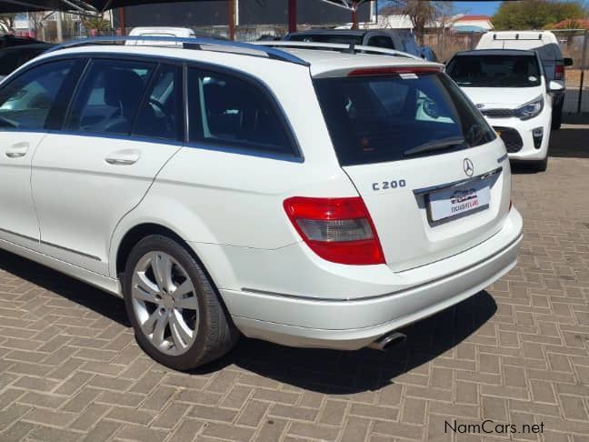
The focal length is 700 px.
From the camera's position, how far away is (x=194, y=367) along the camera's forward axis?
12.2 feet

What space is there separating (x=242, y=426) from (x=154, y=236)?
1.07m

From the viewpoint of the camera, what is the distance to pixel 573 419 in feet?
11.0

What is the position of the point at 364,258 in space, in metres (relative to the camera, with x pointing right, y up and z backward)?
(0.32, -0.17, -3.15)

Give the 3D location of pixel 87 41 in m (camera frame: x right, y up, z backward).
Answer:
(-1.31, 1.14, -4.46)

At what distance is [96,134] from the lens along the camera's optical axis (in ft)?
13.4

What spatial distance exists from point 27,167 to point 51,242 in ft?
1.64

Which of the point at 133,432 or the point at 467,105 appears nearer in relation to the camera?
the point at 133,432

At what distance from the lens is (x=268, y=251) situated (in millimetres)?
3176

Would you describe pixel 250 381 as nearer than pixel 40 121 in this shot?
Yes

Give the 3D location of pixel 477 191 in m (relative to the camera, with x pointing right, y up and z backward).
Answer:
(0.98, 0.16, -3.76)

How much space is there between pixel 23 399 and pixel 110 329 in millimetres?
905

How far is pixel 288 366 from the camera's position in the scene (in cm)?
390

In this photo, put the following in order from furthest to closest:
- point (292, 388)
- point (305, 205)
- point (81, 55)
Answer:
point (81, 55), point (292, 388), point (305, 205)

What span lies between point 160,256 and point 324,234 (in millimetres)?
1004

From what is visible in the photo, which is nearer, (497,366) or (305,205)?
(305,205)

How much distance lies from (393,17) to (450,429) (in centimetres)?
4679

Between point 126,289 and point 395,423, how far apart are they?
5.39 feet

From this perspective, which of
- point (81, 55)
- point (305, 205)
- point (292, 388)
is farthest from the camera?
point (81, 55)

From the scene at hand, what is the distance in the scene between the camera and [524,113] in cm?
927

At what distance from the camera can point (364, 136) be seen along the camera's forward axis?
334 centimetres

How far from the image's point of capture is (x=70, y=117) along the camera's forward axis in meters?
4.29

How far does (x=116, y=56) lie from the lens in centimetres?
415
